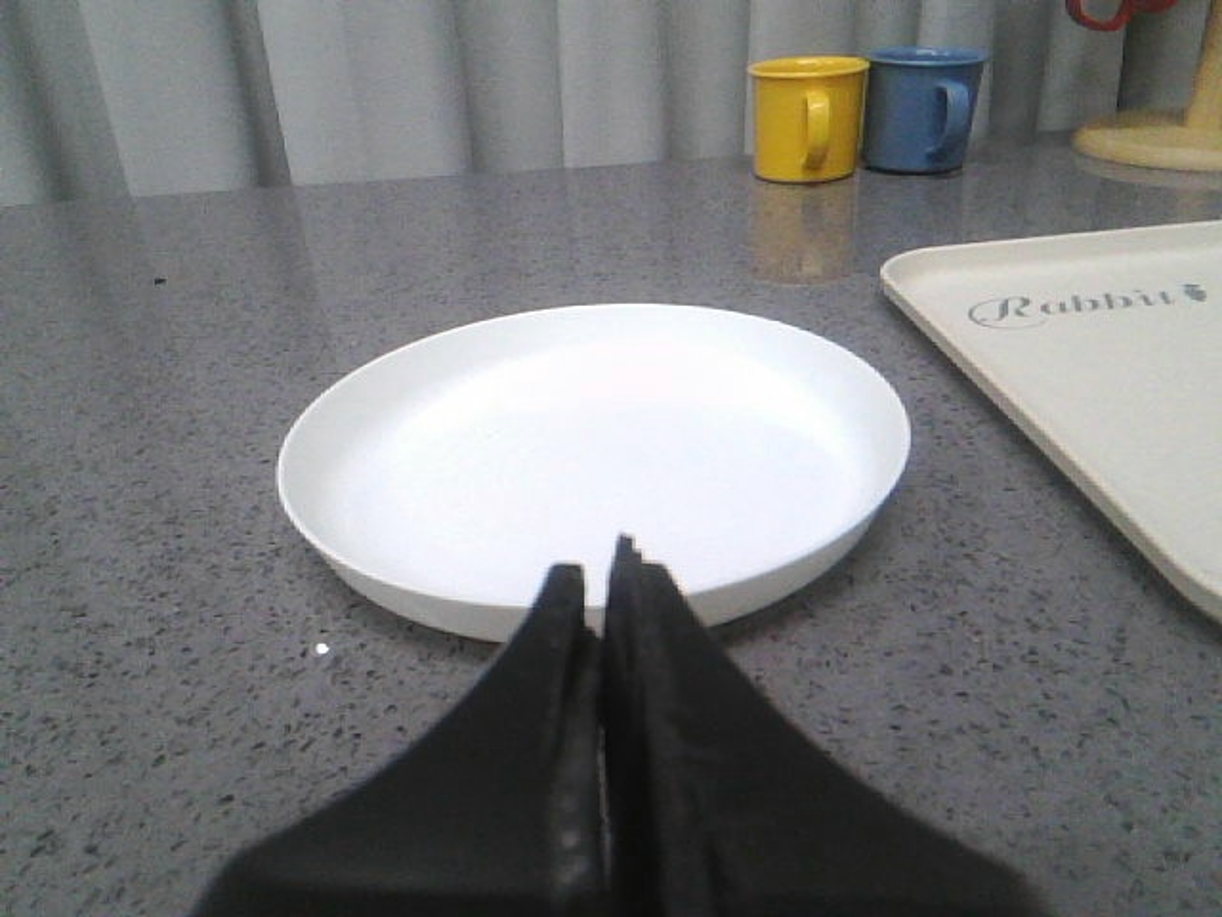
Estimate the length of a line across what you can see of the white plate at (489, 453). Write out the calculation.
Actual span ≈ 17.1 cm
Edge pixels: (278, 491), (907, 445)
Span in the image = √((907 − 278)² + (491 − 445)²) = 631 px
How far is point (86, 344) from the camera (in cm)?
42.1
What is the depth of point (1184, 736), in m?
0.188
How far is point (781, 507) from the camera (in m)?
0.267
